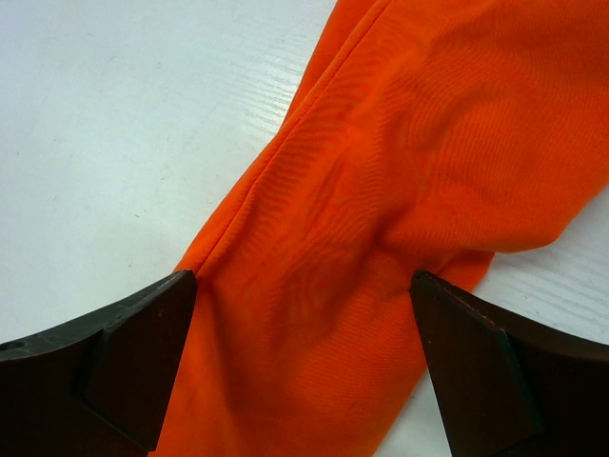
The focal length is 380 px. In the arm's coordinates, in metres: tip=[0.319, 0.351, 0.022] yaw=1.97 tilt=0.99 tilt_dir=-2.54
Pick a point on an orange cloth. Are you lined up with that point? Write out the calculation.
Orange cloth: at (441, 143)
Going straight down, the gripper lands at: (301, 279)
Offset right in the image ≈ 0.054 m
Offset up in the image ≈ 0.051 m
Image right, in the arm's axes = (cos(yaw), sin(yaw)) = (cos(1.97), sin(1.97)) = (-0.389, 0.921)
Image up, in the arm's axes = (-sin(yaw), cos(yaw)) = (-0.921, -0.389)
Move = offset right · image right + offset up · image up = 0.054 · (-0.389, 0.921) + 0.051 · (-0.921, -0.389) = (-0.068, 0.030) m
New position = tip + move = (0.319, 0.351) + (-0.068, 0.030) = (0.251, 0.381) m
Distance to move = √((-0.068)² + 0.030²) = 0.074 m
Lined up (within 0.02 m)? 0.074 ≥ 0.02, so no
